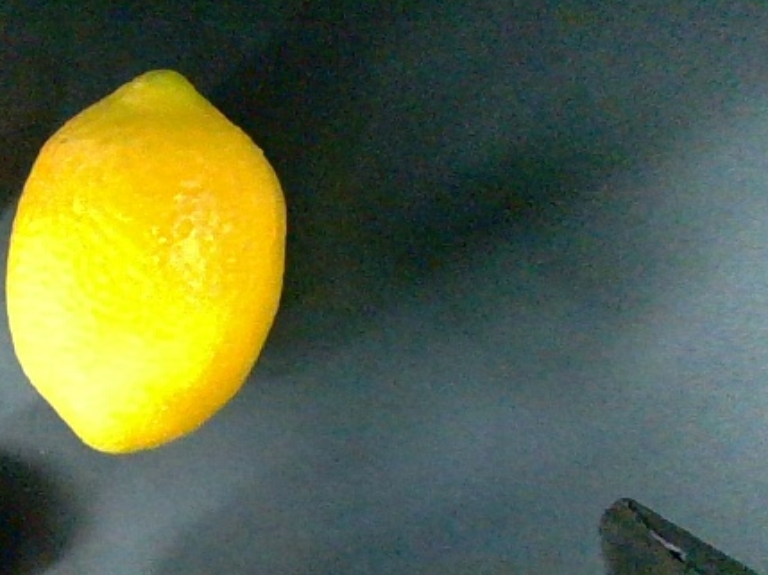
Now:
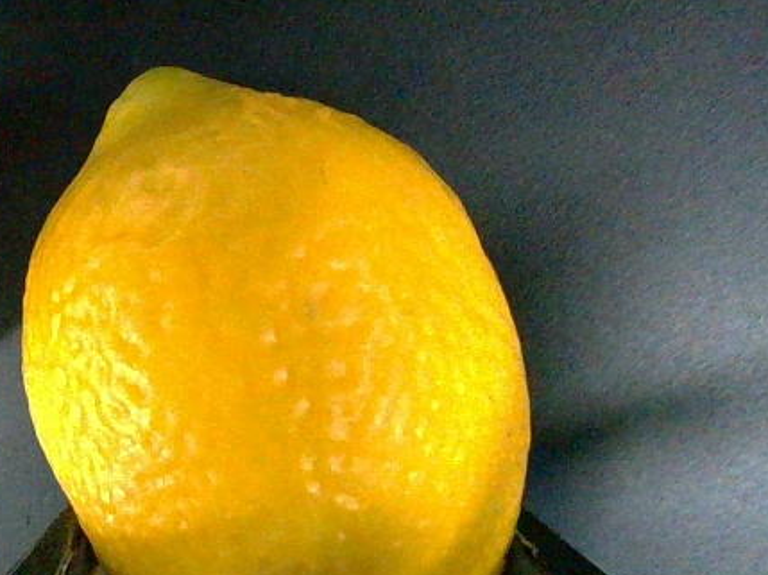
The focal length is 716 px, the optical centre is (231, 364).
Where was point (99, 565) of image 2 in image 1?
on the gripper
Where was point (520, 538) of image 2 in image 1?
on the gripper
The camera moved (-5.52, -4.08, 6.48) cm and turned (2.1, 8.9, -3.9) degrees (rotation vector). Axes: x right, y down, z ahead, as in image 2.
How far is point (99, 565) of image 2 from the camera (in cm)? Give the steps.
Match in image 1: it moves with the camera, so can't triangulate
Depth by eye ≈ 9.0 cm
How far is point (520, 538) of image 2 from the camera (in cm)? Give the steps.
Match in image 1: it moves with the camera, so can't triangulate
Depth by eye ≈ 8.6 cm
